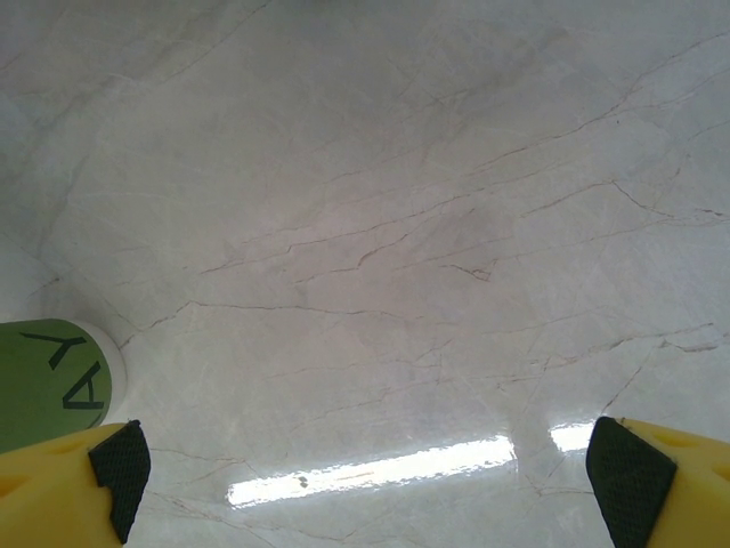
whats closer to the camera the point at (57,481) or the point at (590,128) The point at (57,481).
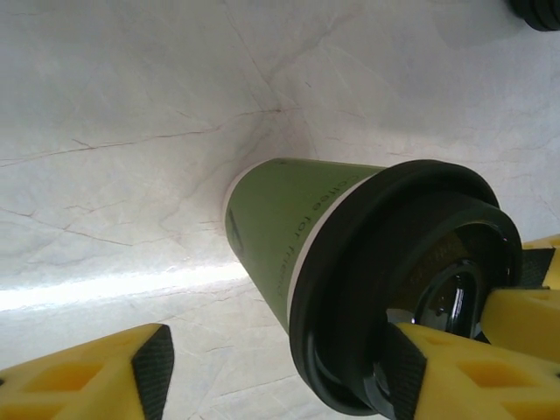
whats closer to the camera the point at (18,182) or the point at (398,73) The point at (18,182).
